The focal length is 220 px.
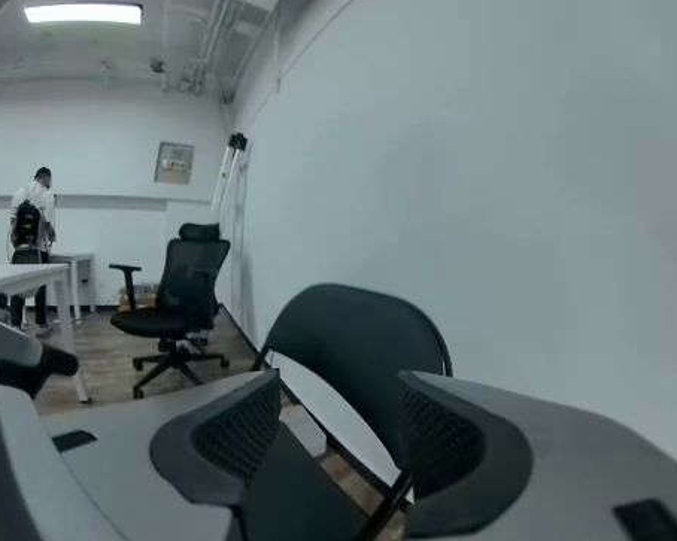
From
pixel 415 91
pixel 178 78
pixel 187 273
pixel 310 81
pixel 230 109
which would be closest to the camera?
pixel 415 91

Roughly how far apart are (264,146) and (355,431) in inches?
71.66

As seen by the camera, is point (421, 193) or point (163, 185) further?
point (163, 185)

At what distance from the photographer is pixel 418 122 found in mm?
528

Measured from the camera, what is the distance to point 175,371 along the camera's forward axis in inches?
53.21

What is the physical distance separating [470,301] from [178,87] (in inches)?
151.10

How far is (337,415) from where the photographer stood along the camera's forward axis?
873 millimetres

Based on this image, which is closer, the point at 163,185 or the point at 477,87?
the point at 477,87

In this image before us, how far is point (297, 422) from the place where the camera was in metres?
0.936

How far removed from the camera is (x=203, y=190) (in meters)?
2.582

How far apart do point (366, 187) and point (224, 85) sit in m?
3.122

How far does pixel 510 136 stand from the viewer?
356 millimetres

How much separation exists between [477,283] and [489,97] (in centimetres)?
42.0

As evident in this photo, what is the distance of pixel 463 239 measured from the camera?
0.465 m

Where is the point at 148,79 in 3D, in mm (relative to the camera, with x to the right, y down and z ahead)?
(-2503, -2511, 1818)

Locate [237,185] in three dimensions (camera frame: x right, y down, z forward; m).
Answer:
(-1.048, -0.884, 2.125)

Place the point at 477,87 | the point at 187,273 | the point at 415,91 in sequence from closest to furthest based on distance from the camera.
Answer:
the point at 477,87 < the point at 415,91 < the point at 187,273

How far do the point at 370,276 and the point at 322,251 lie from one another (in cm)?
28.1

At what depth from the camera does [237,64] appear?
1949mm

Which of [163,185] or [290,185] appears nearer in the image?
[290,185]

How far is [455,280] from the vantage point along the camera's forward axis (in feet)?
1.588

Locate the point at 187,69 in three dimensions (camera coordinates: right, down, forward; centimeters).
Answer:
(-183.1, -244.7, 181.7)

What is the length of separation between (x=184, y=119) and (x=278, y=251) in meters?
2.752
